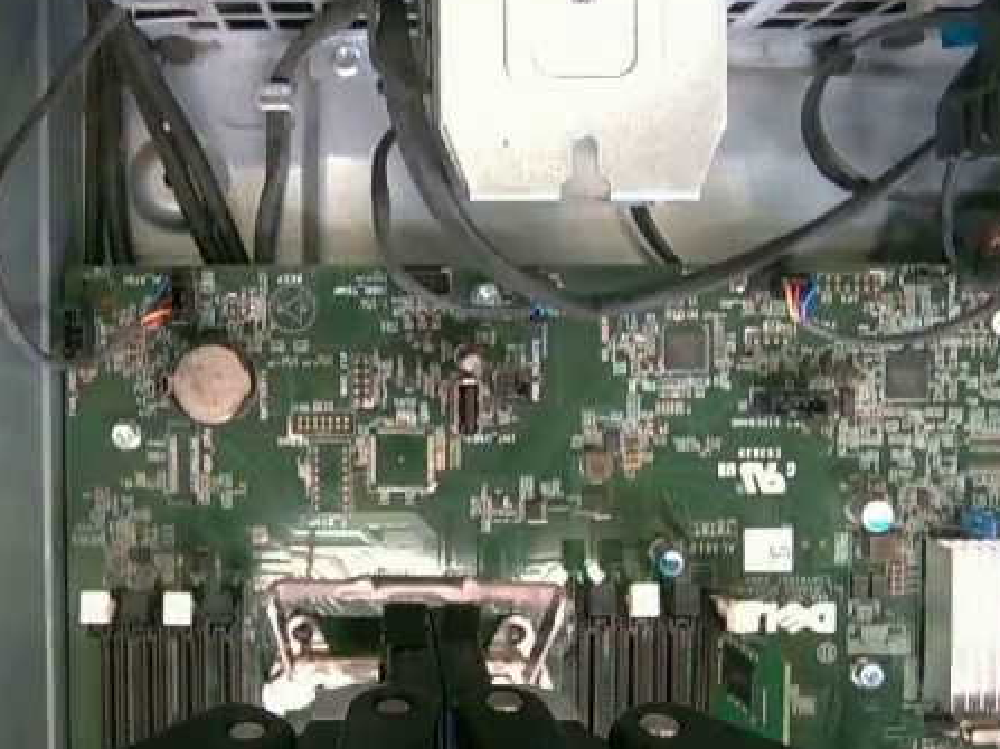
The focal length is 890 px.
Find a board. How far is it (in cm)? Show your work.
Position in the image: (683, 468)
Opposite edges: (67, 500), (927, 555)
Apparent span = sqrt((927 - 67)**2 + (555 - 500)**2) = 862 px
Physical span ~ 22.7 cm
Distance from the camera = focal length * physical span / apparent span = 890 * 22.7 / 862 = 23.4 cm
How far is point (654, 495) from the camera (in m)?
0.231
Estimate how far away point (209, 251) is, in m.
0.240
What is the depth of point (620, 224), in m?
0.243
